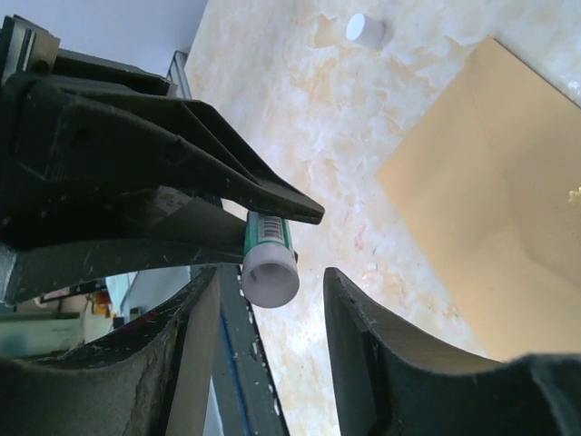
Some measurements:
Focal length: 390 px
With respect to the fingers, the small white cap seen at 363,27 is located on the right.
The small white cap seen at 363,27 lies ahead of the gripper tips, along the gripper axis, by 20.6 cm.
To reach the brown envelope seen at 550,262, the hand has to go right.
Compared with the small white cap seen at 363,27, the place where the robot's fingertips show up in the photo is lower.
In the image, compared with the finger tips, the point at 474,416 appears lower.
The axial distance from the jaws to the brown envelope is 2.3 cm.
